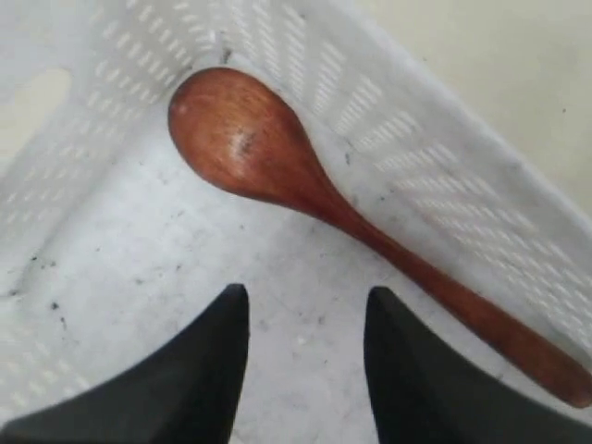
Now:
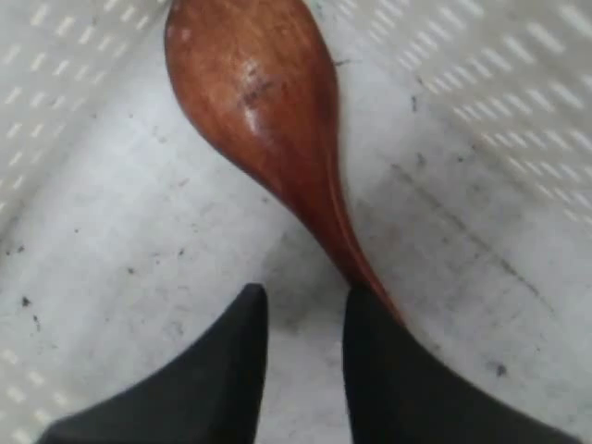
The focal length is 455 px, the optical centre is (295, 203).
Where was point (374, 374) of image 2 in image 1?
on the gripper
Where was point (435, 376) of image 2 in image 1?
on the gripper
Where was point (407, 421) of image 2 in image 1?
on the gripper
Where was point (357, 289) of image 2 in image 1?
on the gripper
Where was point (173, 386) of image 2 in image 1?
on the gripper
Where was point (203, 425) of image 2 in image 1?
on the gripper
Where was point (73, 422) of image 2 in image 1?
on the gripper
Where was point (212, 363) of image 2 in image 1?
on the gripper
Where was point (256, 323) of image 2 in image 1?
on the gripper
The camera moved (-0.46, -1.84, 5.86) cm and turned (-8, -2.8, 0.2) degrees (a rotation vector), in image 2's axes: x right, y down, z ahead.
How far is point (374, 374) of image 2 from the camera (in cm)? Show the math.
Same point in image 1: it moves with the camera, so can't triangulate
Estimated depth ≈ 8.4 cm
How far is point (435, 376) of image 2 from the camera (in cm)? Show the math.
Same point in image 1: it moves with the camera, so can't triangulate
Estimated depth ≈ 7.5 cm
